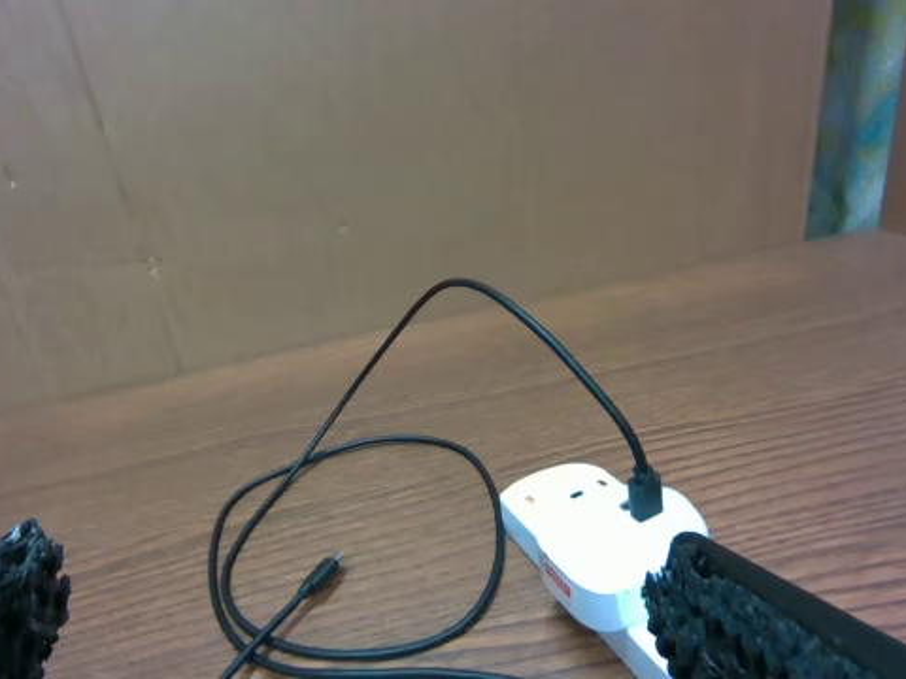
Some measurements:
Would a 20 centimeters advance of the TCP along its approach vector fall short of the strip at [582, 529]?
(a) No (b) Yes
a
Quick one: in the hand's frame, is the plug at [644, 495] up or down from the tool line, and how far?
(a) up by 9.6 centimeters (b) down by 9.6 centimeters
b
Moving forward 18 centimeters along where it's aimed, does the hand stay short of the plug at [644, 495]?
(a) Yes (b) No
b
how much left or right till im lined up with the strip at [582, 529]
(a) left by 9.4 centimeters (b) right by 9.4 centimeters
b
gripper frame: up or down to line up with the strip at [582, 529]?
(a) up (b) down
b
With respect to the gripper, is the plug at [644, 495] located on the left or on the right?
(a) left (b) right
b
